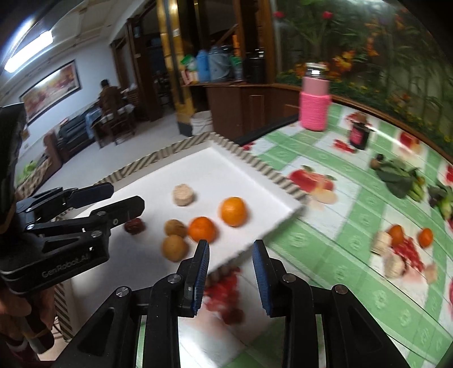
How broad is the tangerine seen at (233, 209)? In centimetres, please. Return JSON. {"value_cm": 3}
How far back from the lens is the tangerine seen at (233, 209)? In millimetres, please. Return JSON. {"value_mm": 193}
